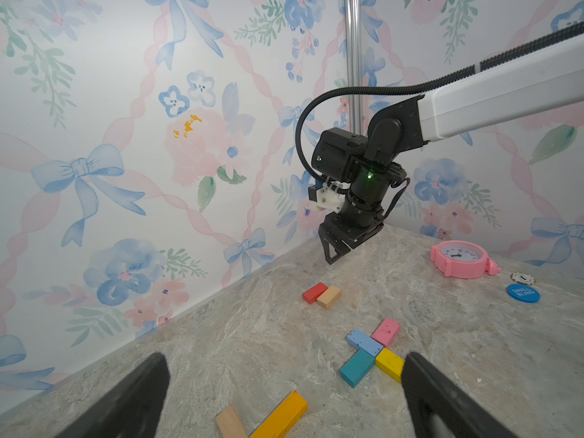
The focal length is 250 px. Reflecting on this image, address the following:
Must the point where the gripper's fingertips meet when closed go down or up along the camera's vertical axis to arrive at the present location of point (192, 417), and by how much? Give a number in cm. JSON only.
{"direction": "down", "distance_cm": 25.0}

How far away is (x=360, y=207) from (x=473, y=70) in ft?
0.669

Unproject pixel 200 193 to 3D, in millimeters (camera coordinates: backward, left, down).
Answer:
(-626, 236, -60)

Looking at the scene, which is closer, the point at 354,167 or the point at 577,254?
the point at 354,167

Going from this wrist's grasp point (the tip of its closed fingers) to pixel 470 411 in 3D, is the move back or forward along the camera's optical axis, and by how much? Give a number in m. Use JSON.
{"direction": "back", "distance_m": 0.030}

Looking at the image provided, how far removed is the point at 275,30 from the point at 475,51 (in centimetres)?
49.5

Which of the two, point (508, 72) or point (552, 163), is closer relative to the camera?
point (508, 72)

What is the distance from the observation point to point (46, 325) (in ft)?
1.561

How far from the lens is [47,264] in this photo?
0.463 meters

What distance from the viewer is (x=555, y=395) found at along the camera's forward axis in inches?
13.74

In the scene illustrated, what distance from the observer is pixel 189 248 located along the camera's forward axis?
2.062 feet

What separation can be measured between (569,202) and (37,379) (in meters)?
1.177

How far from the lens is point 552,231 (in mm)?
585

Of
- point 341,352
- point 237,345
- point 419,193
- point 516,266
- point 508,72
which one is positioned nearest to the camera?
point 508,72

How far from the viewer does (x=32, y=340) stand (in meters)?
0.466

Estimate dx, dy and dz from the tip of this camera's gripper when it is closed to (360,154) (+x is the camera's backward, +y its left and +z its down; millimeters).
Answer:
(-276, -104, -141)

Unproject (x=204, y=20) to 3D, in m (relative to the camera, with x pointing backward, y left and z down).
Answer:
(-0.557, 0.198, -0.419)

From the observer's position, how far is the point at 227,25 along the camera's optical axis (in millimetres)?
591

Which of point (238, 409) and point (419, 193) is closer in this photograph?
point (238, 409)

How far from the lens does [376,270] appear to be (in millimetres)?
654

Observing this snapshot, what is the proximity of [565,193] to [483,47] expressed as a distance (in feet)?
1.161

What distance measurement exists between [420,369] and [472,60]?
76.1 centimetres

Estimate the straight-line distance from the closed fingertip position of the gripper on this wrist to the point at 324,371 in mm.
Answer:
392

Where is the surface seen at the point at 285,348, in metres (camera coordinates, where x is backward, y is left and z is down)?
(-0.479, 0.012, 0.240)

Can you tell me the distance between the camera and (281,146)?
0.754m

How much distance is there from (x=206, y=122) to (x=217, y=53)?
0.154 m

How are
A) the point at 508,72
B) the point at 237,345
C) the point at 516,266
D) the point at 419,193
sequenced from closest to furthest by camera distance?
the point at 508,72
the point at 237,345
the point at 516,266
the point at 419,193
